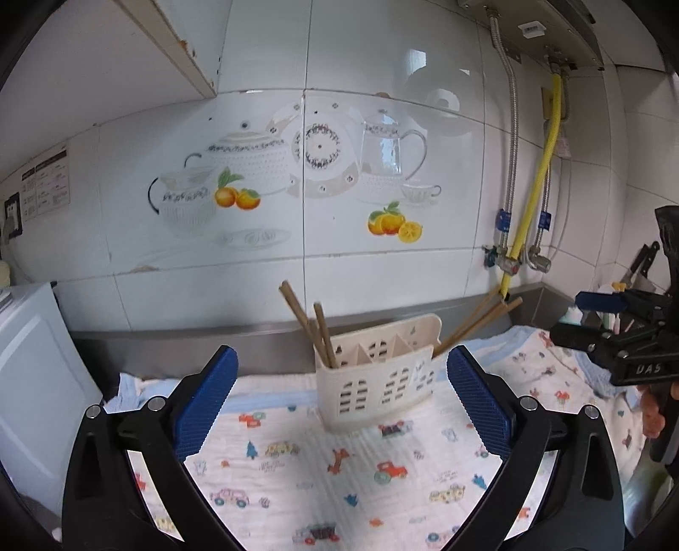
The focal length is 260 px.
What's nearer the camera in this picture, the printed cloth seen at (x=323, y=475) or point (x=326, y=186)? the printed cloth seen at (x=323, y=475)
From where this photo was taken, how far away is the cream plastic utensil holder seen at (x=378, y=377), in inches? 12.2 in
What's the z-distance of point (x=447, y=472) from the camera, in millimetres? 262 mm
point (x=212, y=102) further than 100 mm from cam yes
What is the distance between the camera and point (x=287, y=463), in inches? 11.2 in
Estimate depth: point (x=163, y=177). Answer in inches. 11.3 in
